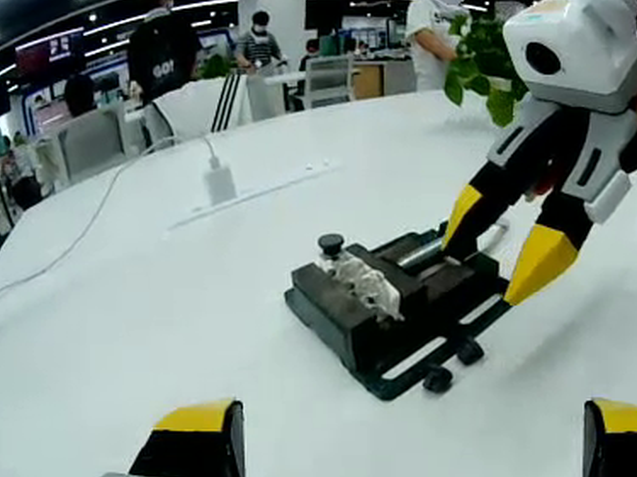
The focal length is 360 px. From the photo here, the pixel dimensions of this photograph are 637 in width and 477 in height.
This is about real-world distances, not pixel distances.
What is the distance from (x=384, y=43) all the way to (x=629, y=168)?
6.38 m

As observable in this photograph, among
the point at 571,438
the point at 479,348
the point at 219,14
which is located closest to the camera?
the point at 571,438

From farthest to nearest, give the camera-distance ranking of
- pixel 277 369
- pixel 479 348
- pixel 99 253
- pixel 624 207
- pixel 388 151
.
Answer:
pixel 388 151, pixel 99 253, pixel 624 207, pixel 277 369, pixel 479 348

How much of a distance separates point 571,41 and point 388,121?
80.8 centimetres

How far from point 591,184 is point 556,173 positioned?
0.05 meters

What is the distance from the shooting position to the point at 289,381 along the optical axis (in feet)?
0.75

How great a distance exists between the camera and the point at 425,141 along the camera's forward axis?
2.276 feet

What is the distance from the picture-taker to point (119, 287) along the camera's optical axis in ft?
1.21

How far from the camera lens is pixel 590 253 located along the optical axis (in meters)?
0.29

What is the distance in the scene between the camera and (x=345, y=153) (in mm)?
670

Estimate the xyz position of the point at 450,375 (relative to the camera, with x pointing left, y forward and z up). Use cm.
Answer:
(-7.7, 19.5, -8.4)

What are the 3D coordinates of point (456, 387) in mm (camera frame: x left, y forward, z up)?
(-82, 198, -93)

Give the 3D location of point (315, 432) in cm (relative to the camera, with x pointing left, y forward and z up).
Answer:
(0.7, 19.0, -11.2)

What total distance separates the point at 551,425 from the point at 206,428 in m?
0.18

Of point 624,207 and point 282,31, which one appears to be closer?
point 624,207

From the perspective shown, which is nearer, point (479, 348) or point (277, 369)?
point (479, 348)

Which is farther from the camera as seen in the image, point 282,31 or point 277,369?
point 282,31

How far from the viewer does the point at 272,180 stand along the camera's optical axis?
22.94 inches

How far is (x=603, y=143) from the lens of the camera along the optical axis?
0.15 meters

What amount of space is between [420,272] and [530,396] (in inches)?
4.95

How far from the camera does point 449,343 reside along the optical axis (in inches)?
8.86

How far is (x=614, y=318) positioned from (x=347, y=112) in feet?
3.23

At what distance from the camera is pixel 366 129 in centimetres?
83.6
